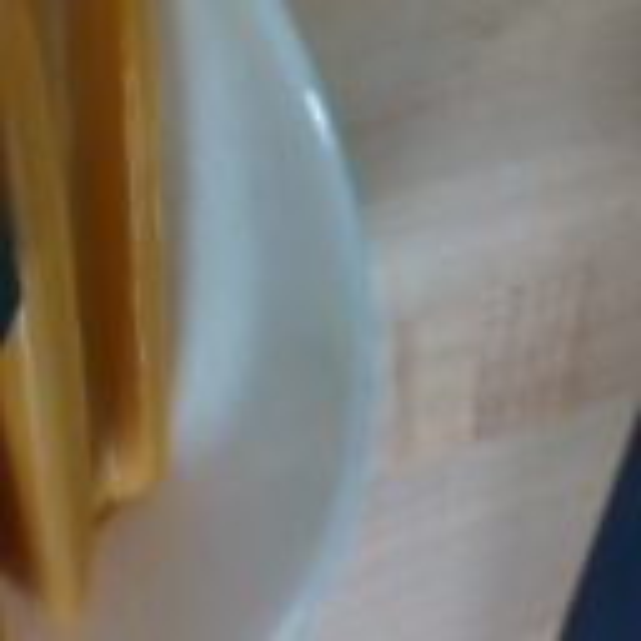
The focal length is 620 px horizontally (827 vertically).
Prompt: How far away from the viewer does point (438,132) sit? No need to be exact. Answer in a sentence.
Response: It's about 138 mm away.

Prompt: how far away is point (162,338) from point (438,132)
No need to be exact. Tell me briefly.
Response: Estimated: 70 mm.

Prompt: In three-dimensional space, how far apart are point (528,222) and point (538,152)? No need to be exact. Tell me briefly.
Response: Approximately 13 mm.

Prompt: Say which is nearer to the lens: point (388,438) or point (162,338). Answer in a sentence.
Response: Point (162,338) sits closer.

Prompt: Find the distance between point (162,413) and the camera. No need to be exact. Tell me briefly.
Response: Approximately 139 mm.

Prompt: What is the distance between the camera and point (162,312)? No need to be exact. Tell me briefly.
Response: Around 135 mm.

Prompt: Where along the depth axis is point (528,222), counting from the camera? No need to be exact. Tell me briefly.
Response: 150 mm or so.

Prompt: Checking: how far is point (538,152) from my camera right now? No need to be exact. Tell me briefly.
Response: Approximately 144 mm.

